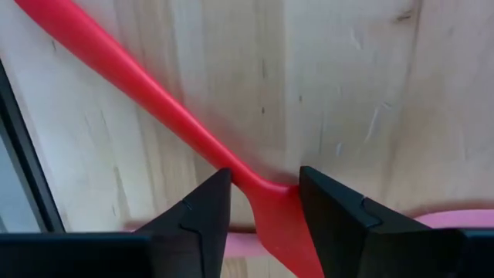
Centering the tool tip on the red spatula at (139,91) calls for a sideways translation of fifty millimetres left.
